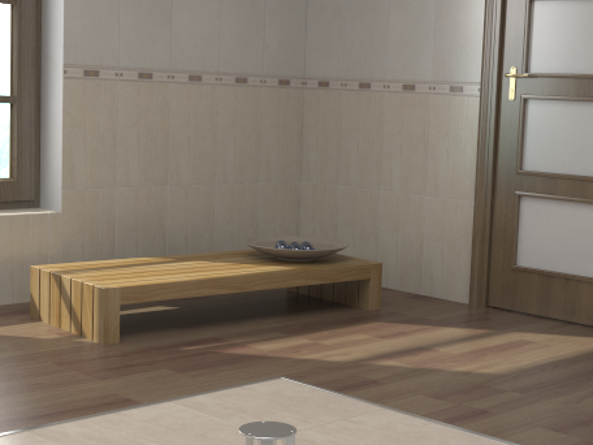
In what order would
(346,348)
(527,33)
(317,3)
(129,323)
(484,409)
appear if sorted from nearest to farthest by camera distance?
1. (484,409)
2. (346,348)
3. (129,323)
4. (527,33)
5. (317,3)

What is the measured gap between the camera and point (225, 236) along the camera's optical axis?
19.8ft

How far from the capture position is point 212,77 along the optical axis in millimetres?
5873

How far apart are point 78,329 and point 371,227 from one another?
6.28ft

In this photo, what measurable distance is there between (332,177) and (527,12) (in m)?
1.48

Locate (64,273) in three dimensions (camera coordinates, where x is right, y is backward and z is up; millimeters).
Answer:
(-942, -4755, -209)

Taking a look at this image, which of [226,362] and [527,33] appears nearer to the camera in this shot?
[226,362]

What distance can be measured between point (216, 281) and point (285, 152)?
64.9 inches

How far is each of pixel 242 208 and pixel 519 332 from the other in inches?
70.5

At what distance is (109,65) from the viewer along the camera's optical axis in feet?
17.9

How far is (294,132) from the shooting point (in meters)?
6.30

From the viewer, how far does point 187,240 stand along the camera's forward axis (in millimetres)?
5876

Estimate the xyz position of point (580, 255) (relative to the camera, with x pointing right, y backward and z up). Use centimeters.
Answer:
(128, -513, -15)

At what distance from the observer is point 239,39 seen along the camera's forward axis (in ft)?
19.6

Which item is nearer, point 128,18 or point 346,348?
point 346,348

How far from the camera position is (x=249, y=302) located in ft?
17.8

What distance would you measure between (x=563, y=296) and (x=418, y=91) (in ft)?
4.20

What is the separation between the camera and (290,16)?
620 centimetres

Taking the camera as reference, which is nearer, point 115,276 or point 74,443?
point 74,443

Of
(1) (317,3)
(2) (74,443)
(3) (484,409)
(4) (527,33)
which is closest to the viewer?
(2) (74,443)

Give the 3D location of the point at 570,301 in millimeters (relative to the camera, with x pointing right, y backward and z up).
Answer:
(1241, -5165, -357)

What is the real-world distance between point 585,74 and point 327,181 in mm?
1686

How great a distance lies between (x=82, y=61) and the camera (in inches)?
210
